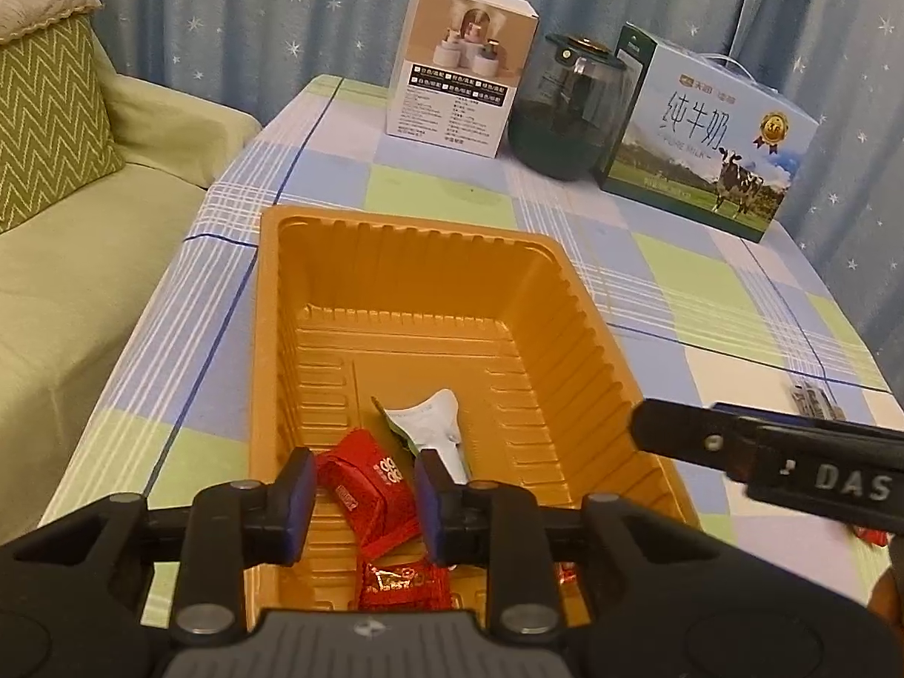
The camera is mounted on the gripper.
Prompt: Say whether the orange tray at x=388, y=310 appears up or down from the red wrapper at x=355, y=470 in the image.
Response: Up

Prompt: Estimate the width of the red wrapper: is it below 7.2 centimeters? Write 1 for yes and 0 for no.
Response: 1

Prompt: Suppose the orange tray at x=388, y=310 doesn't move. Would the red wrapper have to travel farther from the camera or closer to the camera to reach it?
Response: Farther

